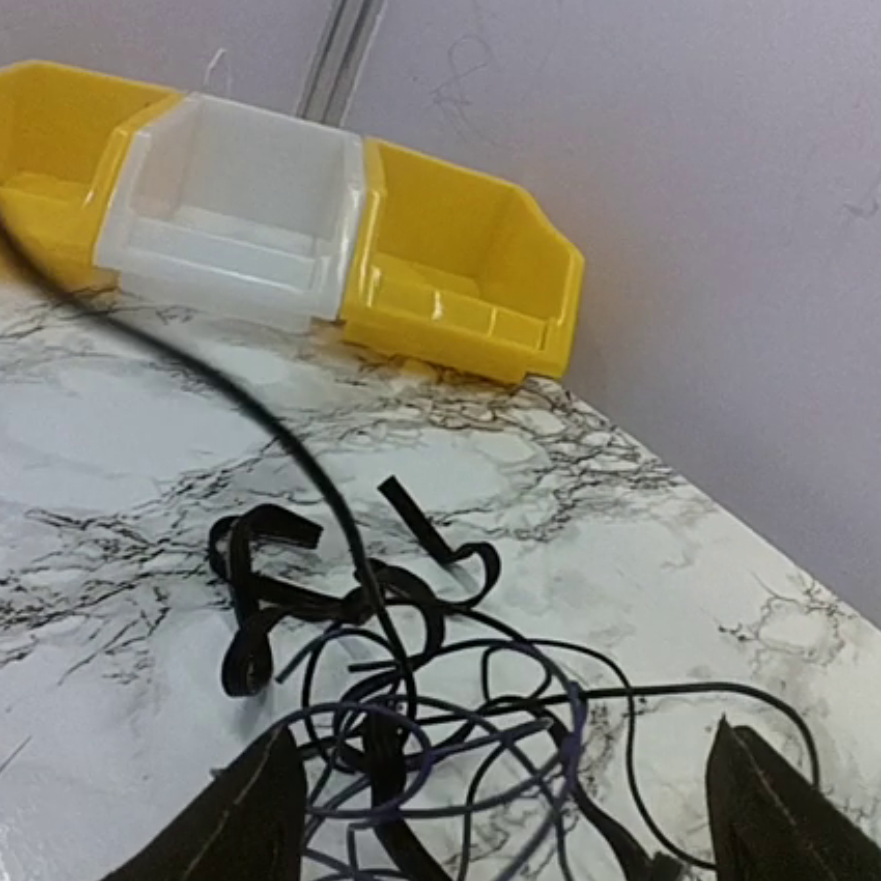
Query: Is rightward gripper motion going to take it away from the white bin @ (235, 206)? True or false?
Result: true
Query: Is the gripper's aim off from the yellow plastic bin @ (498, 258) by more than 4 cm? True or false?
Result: false
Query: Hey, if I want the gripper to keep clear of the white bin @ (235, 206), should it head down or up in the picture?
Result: down
